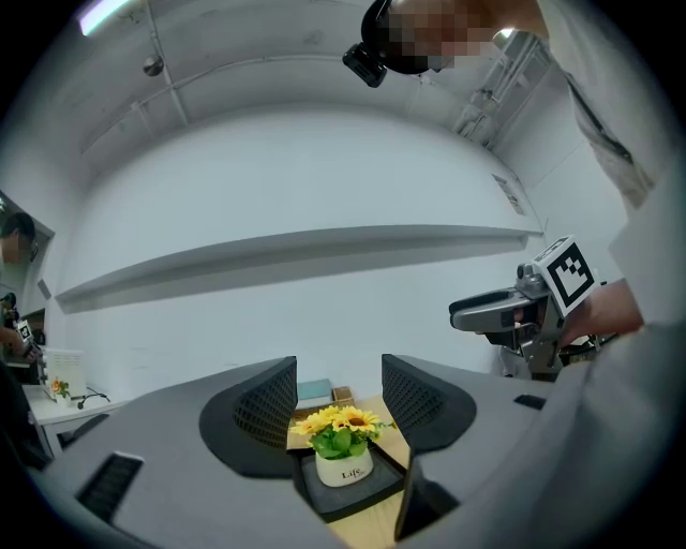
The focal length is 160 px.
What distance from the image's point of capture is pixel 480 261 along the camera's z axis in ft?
3.010

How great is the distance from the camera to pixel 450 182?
2.840ft

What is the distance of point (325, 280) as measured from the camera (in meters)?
0.725

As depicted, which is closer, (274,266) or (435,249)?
(274,266)

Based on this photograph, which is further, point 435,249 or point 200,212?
point 435,249

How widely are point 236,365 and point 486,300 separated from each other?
845 millimetres

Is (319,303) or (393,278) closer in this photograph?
(319,303)

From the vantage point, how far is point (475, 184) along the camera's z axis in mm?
922

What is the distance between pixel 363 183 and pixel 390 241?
12.98 inches

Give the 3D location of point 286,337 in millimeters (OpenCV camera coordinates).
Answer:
(-232, 260, 638)

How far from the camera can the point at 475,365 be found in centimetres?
73.6

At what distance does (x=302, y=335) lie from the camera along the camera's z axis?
2.134ft

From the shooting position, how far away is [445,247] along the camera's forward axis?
2.925 ft

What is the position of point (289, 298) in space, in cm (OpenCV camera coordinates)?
(-22.6, 10.1, 68.0)

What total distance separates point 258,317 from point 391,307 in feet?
1.976

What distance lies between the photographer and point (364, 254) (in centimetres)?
79.0

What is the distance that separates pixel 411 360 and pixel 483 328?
143 mm
